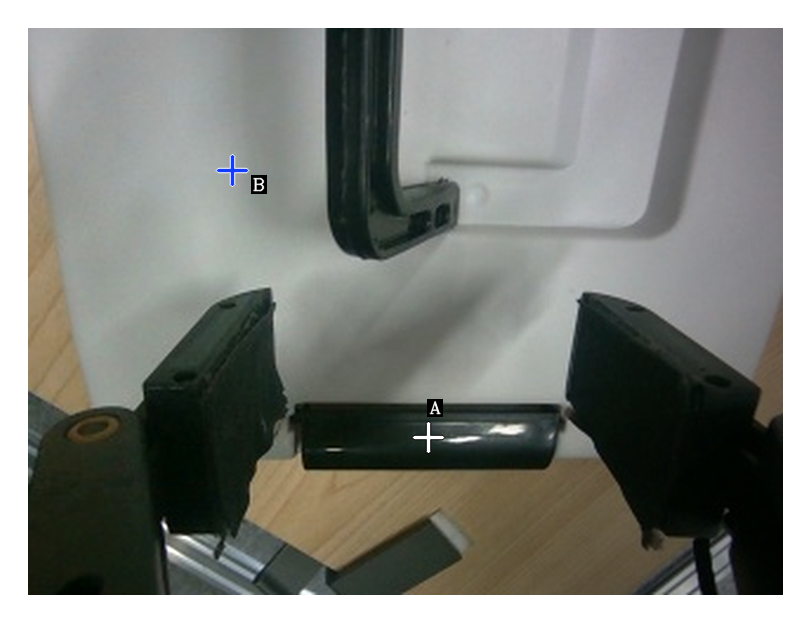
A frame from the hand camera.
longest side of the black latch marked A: 6.7 cm
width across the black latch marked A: 1.7 cm
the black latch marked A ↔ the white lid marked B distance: 7.9 cm
